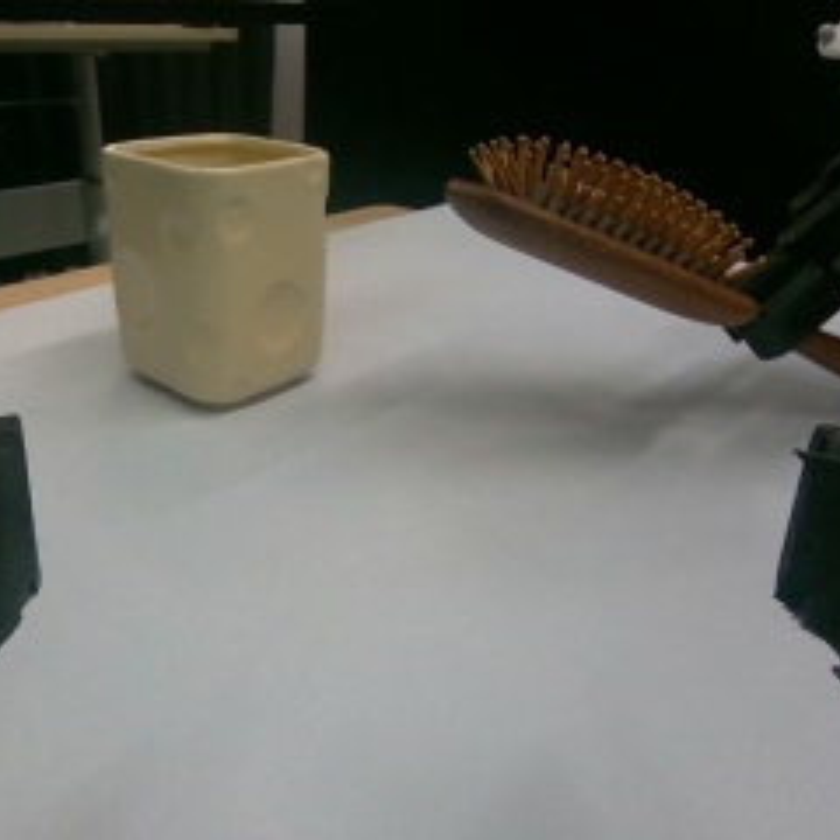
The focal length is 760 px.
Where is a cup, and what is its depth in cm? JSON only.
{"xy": [215, 197], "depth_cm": 30.3}
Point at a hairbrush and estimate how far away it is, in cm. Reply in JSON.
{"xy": [589, 215], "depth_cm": 30.2}
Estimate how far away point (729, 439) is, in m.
0.354
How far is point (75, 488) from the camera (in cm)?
29.5
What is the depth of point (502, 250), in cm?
62.1
